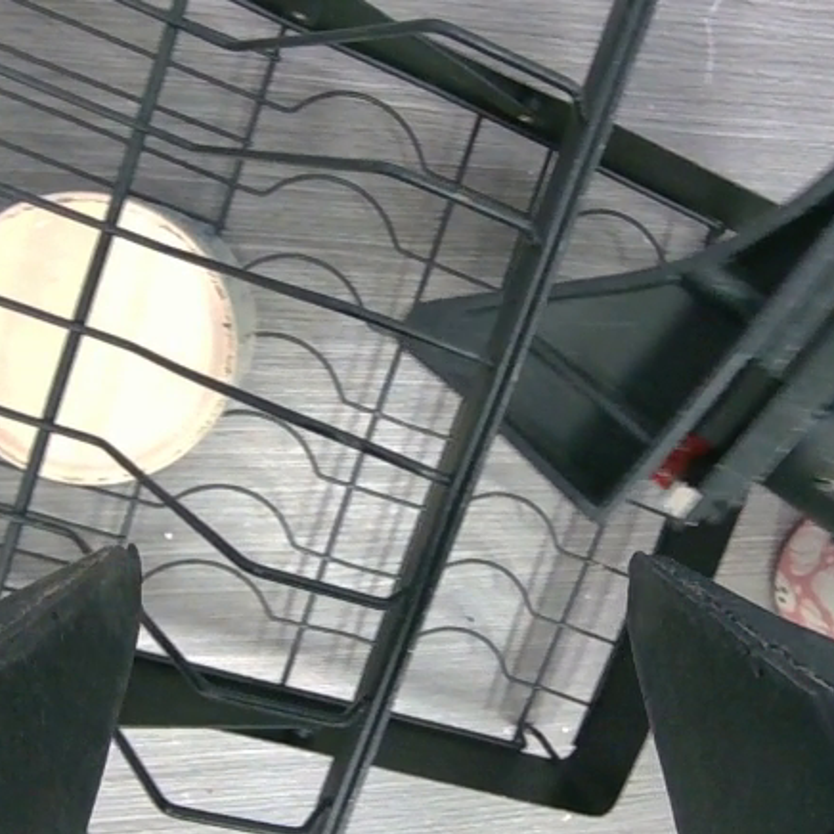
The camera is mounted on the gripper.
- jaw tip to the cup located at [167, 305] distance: 10.0 cm
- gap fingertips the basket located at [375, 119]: 25.8 cm
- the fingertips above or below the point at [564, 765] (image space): above
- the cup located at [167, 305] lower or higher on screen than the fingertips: higher
